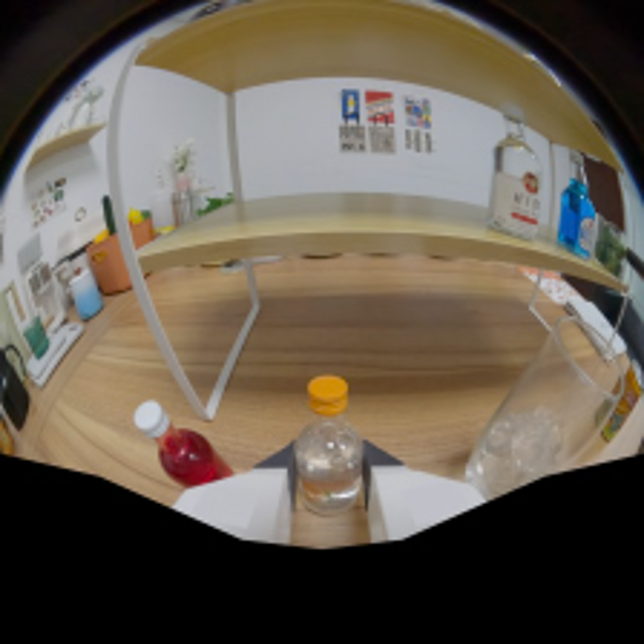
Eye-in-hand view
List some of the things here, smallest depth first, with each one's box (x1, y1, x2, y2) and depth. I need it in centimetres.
1. red liquid bottle: [135, 400, 233, 486], 10.9 cm
2. wooden shelf: [138, 193, 627, 290], 12.2 cm

